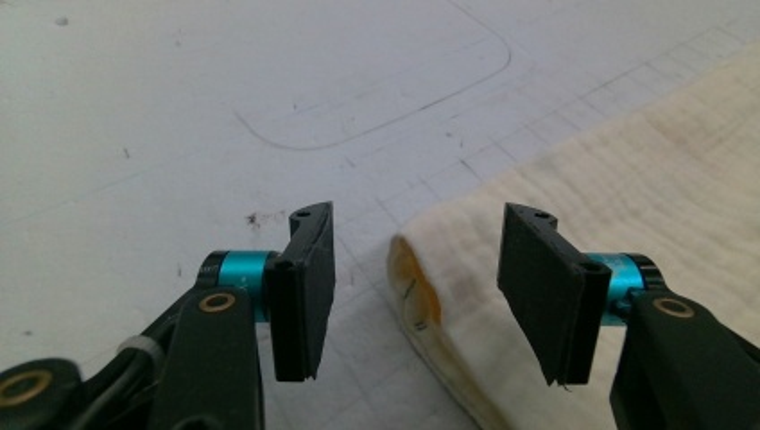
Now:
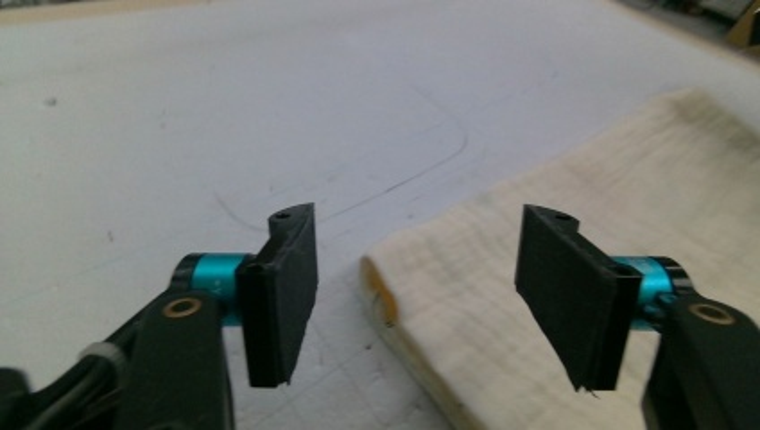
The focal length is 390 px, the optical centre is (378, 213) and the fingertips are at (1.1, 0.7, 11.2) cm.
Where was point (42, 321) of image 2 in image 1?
[60, 235]
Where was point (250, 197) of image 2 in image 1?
[272, 115]
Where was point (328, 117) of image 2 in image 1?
[356, 34]
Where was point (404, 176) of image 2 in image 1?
[441, 93]
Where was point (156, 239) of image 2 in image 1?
[174, 156]
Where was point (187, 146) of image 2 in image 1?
[204, 64]
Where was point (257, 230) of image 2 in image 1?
[280, 147]
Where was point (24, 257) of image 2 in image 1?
[40, 173]
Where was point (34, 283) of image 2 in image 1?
[52, 199]
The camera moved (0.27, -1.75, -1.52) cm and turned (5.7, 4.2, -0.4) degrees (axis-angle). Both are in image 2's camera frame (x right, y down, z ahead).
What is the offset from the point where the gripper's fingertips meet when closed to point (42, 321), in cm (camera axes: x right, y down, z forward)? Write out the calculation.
In image 1: (60, 235)
Lens distortion: small
Without the rotation = (60, 235) rotated by (-5.7, -4.2, 0.4) degrees = (5, 275)
Shift in y = 275 - 321 = -46 px
Pixels from centre = 275 - 213 = 62 px
Depth = (focal length * move down - pixels from centre * move ahead) / shift = (390 * (-1.75) - 62 * (-1.52)) / (-46) = (-682.5 - (-94.24)) / (-46) = -588.26 / (-46) = 12.8 cm
Right of the camera: about -11.2 cm
Down from the camera: about 3.6 cm
From the fingertips = (right, down, depth) - fingertips = (-11.2, 3.6, 12.8) - (1.1, 0.7, 11.2) = (-12.3, 2.9, 1.6) cm
If I closed now, would that point be between the fingertips? no
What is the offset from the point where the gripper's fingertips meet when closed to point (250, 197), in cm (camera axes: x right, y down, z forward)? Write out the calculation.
In image 1: (272, 115)
Lens distortion: small
Without the rotation = (272, 115) rotated by (-5.7, -4.2, 0.4) degrees = (244, 153)
Shift in y = 153 - 197 = -44 px
Pixels from centre = 153 - 213 = -60 px
Depth = (focal length * move down - pixels from centre * move ahead) / shift = (390 * (-1.75) - (-60) * (-1.52)) / (-44) = (-682.5 - 91.2) / (-44) = -773.7 / (-44) = 17.6 cm
Right of the camera = (x - centre x) * depth / focal length = (250 - 378) * 17.6 / 390 = -5.8 cm
Down from the camera = (y - centre y) * depth / focal length = (197 - 213) * 17.6 / 390 = -0.7 cm
From the fingertips = (right, down, depth) - fingertips = (-5.8, -0.7, 17.6) - (1.1, 0.7, 11.2) = (-6.9, -1.4, 6.4) cm
If I closed now, would that point be between the fingertips? no
